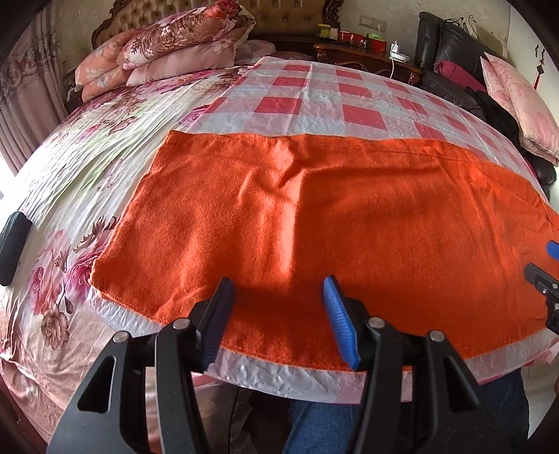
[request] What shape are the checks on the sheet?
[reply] Roughly square
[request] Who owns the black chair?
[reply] I can't tell from the photo who owns it.
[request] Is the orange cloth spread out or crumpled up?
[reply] Spread out
[request] Who's farther from the camera here, the red-and-white checked plastic sheet at column 350, row 97 or the spot at column 314, row 215?
[reply] The red-and-white checked plastic sheet
